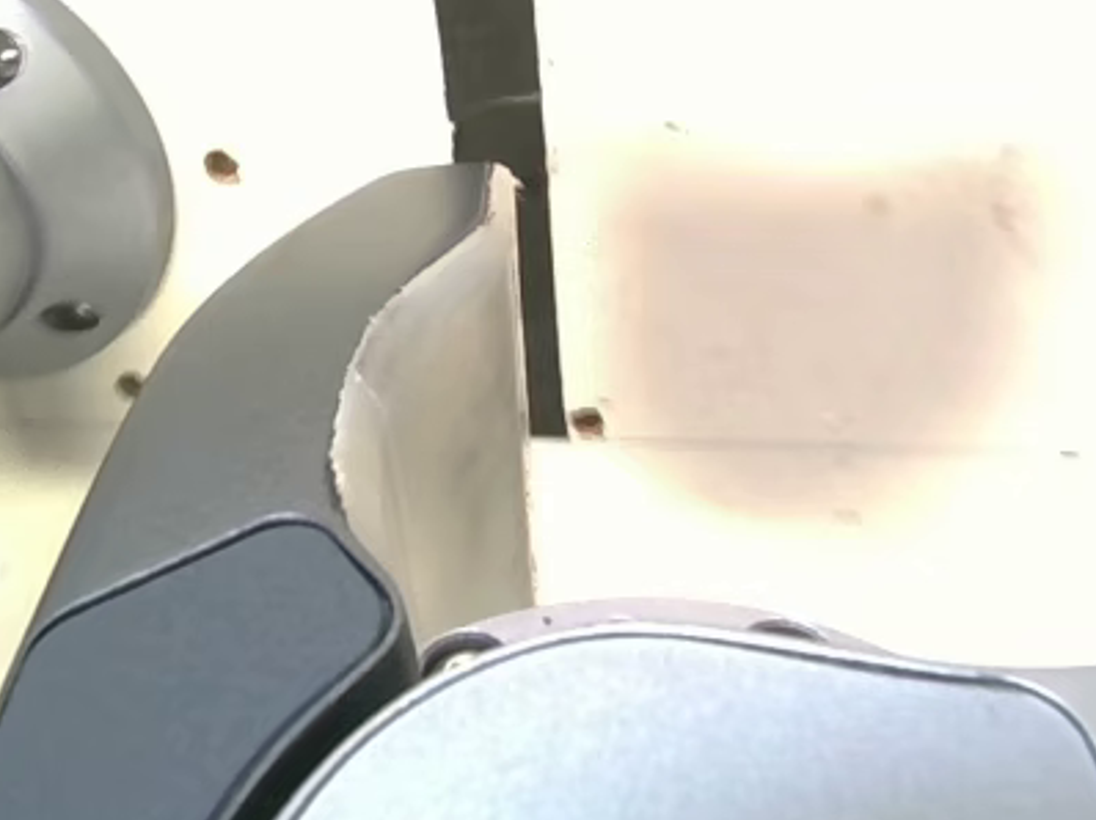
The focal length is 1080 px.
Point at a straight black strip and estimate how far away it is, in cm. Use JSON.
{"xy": [491, 53], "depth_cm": 21.6}
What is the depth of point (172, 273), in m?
0.253
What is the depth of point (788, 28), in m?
0.206
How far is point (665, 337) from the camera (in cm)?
24.3
